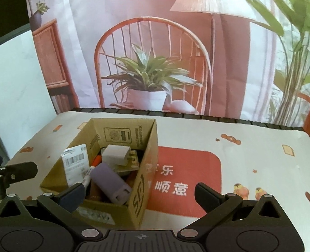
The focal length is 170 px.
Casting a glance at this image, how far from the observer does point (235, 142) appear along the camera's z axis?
422 millimetres

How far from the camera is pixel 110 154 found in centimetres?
31.1

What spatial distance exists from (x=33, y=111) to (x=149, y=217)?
126.5cm

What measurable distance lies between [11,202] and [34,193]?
1.152 ft

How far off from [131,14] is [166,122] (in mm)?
362

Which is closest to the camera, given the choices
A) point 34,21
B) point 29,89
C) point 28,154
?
point 28,154

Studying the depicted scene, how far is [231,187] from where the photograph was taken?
30.4cm

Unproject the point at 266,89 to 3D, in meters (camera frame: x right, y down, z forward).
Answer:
(0.355, -0.123, 0.442)

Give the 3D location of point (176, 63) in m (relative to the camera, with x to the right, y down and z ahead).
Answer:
(0.070, -0.194, 0.494)

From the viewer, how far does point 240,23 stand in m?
0.360

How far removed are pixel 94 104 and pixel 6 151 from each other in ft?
3.796

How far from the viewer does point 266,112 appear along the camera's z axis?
0.483 metres

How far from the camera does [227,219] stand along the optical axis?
0.065 metres

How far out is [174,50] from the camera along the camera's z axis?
47.2 centimetres

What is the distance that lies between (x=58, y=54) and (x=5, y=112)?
861 mm

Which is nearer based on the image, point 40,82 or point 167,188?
point 167,188

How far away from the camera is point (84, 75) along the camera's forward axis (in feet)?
1.994

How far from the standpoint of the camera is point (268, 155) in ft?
1.197

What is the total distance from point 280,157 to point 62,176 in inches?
20.35

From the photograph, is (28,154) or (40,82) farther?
(40,82)

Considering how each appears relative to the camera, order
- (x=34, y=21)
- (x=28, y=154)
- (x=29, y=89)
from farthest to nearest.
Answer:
1. (x=29, y=89)
2. (x=34, y=21)
3. (x=28, y=154)

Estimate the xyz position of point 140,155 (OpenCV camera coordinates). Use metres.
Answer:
(-0.034, 0.067, 0.381)

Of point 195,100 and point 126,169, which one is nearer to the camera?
point 126,169
